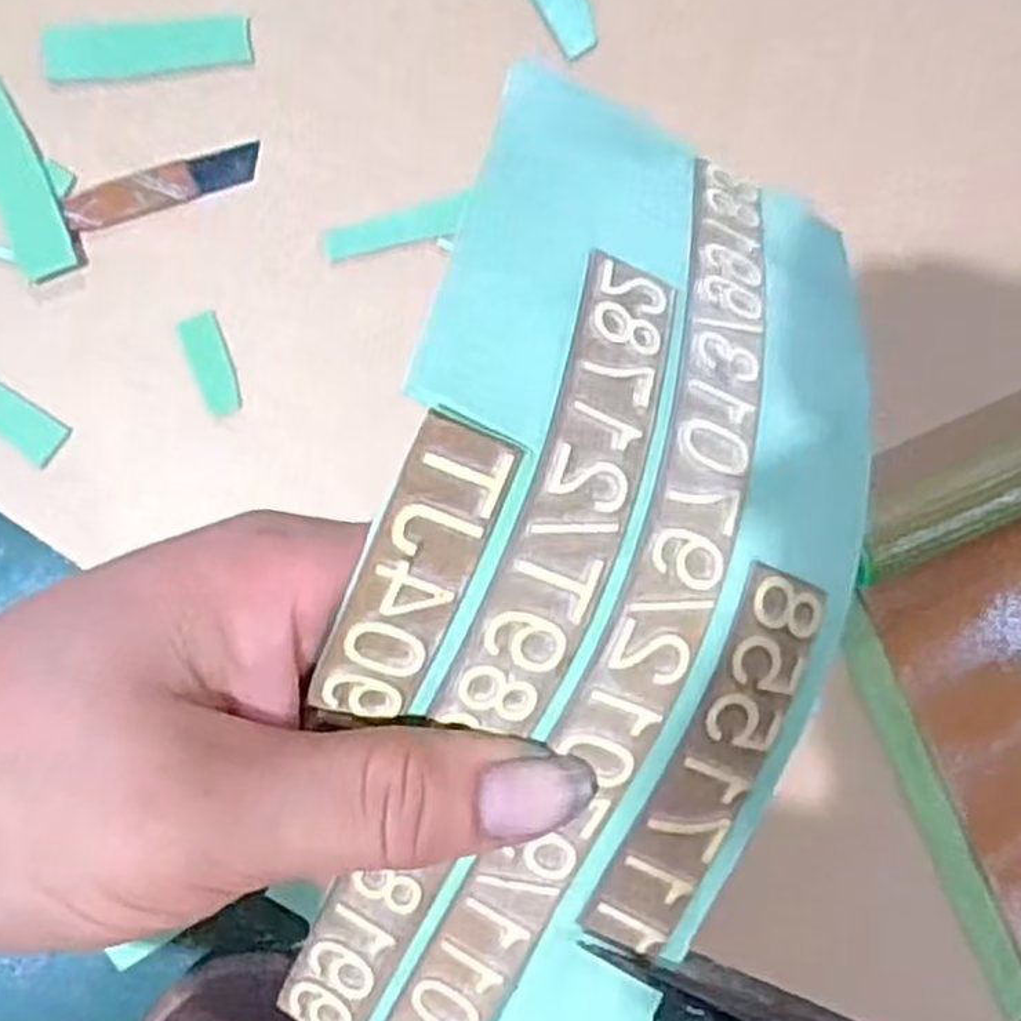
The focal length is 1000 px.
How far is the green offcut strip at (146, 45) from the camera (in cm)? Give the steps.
Edges: (40, 55), (253, 44)
Real size ≈ 9.9 cm
Size in the image = √((253 − 40)² + (55 − 44)²) = 213 px
Depth = focal length × real size ÷ size in the image = 1000 × 9.9 ÷ 213 = 46.5 cm
